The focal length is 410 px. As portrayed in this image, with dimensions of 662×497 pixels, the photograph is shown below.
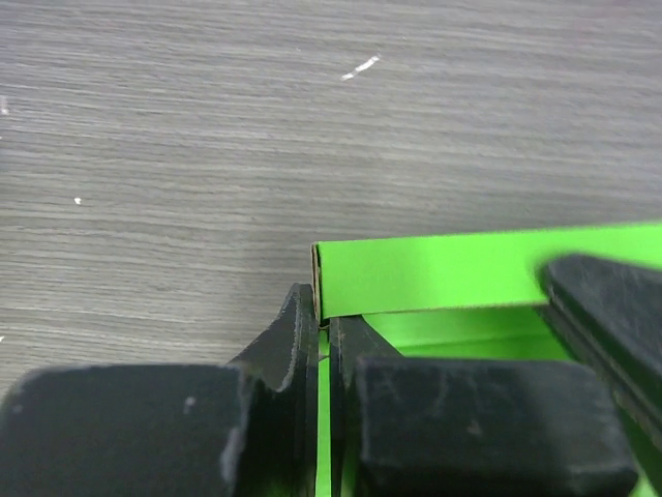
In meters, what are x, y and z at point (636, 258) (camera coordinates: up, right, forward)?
(-0.002, 0.086, 0.113)

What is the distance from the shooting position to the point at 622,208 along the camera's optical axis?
0.201m

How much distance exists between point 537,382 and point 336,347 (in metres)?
0.061

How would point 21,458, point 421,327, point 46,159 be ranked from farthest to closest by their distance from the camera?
point 46,159
point 421,327
point 21,458

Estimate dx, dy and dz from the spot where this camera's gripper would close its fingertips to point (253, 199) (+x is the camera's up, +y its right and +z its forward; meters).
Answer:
(0.043, -0.035, 0.050)

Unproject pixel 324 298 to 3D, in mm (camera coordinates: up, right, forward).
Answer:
(-14, -2, 121)

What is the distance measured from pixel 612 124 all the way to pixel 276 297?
19.4 centimetres

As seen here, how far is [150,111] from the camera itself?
207mm

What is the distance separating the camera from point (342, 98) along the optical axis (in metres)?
0.210

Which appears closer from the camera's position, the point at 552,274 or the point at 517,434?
the point at 517,434

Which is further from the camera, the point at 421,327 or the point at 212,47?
the point at 212,47

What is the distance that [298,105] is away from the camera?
0.684 feet

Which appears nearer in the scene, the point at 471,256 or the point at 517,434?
the point at 517,434

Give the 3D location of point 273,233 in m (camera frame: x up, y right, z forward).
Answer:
(0.008, -0.028, 0.196)

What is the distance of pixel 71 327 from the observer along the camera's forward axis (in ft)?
0.611

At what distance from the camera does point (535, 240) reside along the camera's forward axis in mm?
119

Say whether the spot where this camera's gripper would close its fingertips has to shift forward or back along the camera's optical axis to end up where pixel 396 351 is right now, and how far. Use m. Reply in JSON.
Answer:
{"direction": "back", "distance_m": 0.062}

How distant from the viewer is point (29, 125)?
20.4cm

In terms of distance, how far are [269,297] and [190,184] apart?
0.068 metres

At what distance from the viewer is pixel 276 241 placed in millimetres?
195

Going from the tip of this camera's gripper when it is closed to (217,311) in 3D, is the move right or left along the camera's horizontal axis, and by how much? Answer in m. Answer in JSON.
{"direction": "left", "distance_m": 0.050}

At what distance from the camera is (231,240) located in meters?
0.195

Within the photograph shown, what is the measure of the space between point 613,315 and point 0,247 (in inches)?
9.72

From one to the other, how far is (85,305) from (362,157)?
15.0 cm

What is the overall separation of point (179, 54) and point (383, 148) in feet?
0.390

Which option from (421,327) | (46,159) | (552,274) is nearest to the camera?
(552,274)

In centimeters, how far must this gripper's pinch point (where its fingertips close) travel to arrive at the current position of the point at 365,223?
6.1
